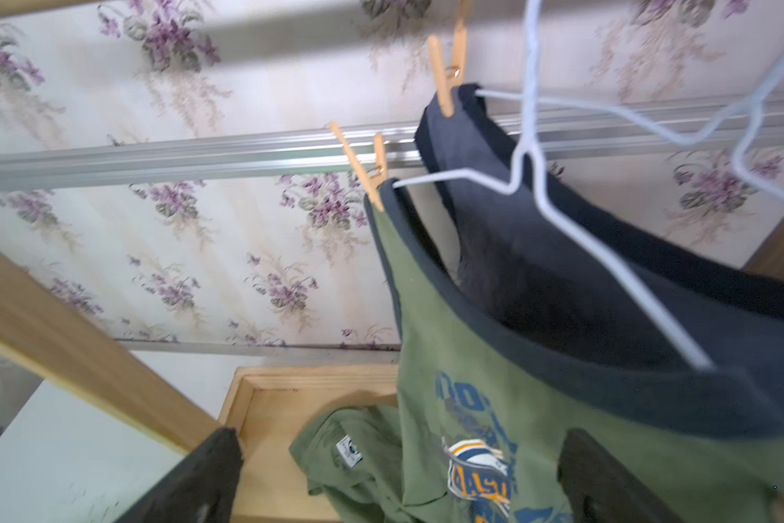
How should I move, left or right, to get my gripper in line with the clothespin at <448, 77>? right
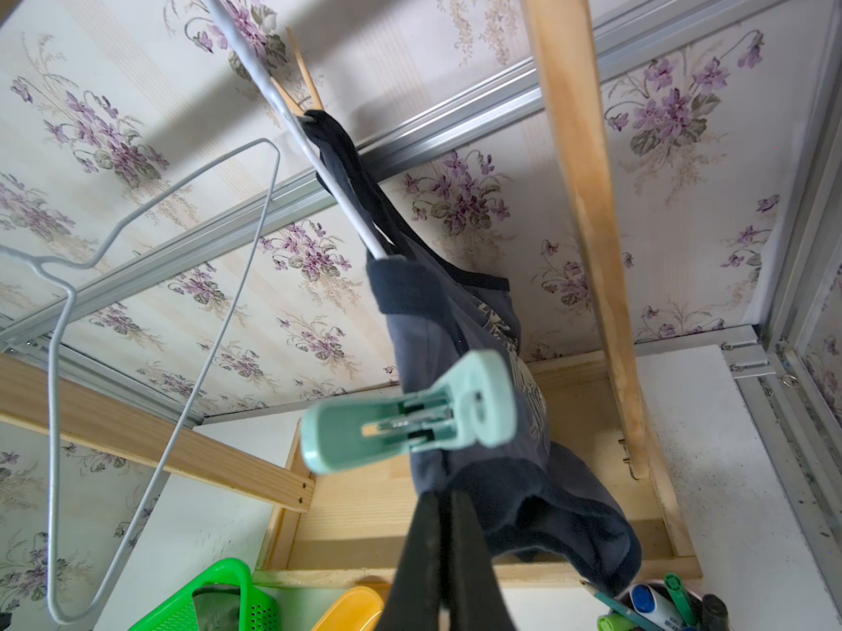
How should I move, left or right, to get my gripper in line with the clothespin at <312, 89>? left
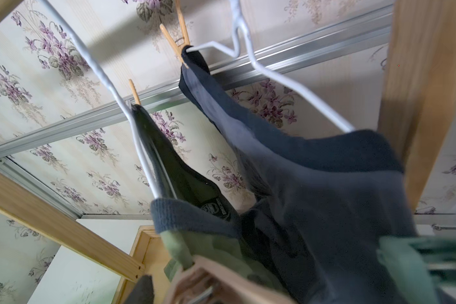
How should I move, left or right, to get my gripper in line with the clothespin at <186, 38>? left
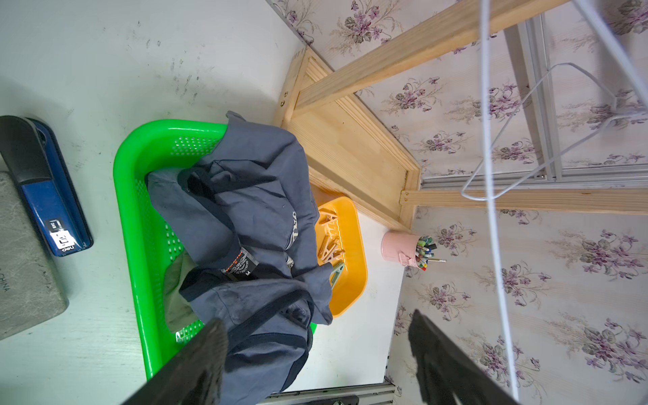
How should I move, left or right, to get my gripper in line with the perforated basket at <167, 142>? left
